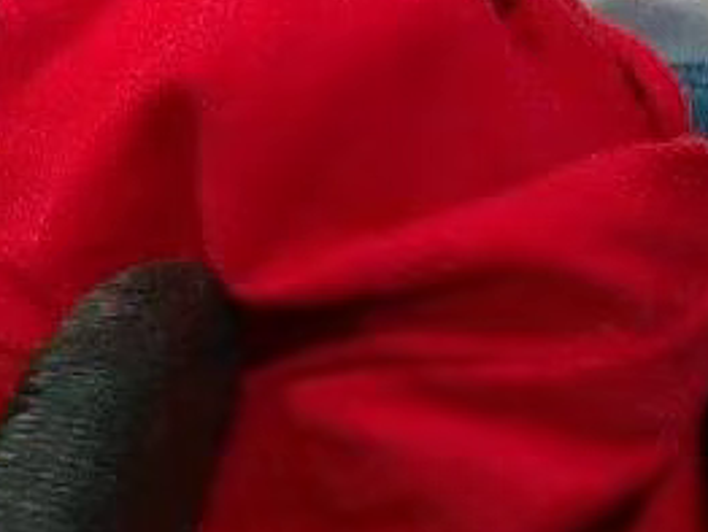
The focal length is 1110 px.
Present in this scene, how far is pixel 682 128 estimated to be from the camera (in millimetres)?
114

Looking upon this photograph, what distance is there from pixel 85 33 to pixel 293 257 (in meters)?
0.047

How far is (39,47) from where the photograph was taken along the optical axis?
126mm

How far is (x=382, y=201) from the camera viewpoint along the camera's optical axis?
0.093m

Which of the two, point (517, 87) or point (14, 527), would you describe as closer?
point (14, 527)

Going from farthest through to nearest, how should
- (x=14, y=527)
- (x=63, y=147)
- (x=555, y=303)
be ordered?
(x=63, y=147) → (x=555, y=303) → (x=14, y=527)

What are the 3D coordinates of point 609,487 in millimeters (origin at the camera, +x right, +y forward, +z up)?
(20, 84, -17)

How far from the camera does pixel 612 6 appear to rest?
0.573ft

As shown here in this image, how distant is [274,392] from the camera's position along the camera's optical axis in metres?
0.095

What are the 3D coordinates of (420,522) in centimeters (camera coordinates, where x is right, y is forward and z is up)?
(0.5, 8.7, -2.0)

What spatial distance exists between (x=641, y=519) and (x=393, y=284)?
2.8cm

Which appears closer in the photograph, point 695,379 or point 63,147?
point 695,379

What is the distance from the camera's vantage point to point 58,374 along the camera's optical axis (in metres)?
0.080

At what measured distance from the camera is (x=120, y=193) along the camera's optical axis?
10.0 cm

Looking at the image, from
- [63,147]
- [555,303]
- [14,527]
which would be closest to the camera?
[14,527]

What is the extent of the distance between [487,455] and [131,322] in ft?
0.098

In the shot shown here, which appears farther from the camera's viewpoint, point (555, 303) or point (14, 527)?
point (555, 303)

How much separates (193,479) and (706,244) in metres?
0.044

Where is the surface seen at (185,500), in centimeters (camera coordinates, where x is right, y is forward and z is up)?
(-1.3, 8.5, -1.8)

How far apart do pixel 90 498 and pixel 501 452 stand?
3.3cm

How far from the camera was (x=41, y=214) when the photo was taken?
0.340 feet

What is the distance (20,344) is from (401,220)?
39mm

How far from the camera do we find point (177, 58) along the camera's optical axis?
0.095 m
